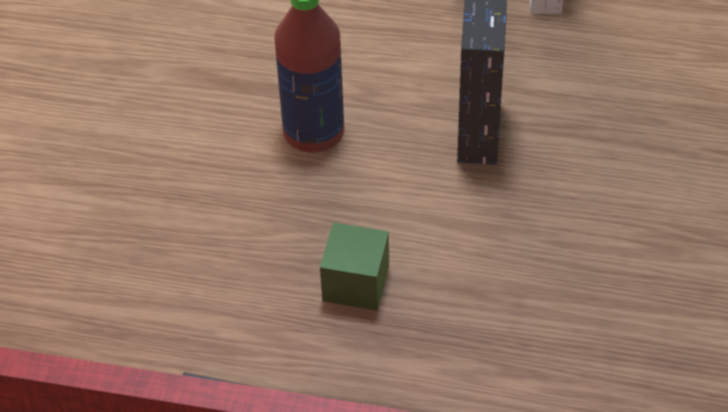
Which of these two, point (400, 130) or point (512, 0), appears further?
point (512, 0)

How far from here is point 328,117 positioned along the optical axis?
1.754 metres

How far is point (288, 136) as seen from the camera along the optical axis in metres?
1.790

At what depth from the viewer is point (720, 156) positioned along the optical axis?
5.826 feet

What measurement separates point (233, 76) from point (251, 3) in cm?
12.2

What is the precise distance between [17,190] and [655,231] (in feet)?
2.254

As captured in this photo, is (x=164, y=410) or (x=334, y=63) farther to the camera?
(x=334, y=63)

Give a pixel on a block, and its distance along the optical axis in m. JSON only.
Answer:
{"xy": [354, 266], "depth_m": 1.620}

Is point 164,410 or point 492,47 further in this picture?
point 492,47

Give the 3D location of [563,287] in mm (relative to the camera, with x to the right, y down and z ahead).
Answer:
(205, 84, 1669)

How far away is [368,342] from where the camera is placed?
5.356 ft

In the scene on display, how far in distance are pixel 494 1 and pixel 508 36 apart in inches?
8.65

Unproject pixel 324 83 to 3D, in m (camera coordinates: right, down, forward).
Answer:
(-0.041, -0.129, 1.712)

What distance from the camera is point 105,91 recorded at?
1.856 meters

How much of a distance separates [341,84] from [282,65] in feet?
0.250

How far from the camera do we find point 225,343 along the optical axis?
1635 mm

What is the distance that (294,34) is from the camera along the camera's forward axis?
166.9 centimetres

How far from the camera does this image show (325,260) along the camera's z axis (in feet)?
5.331
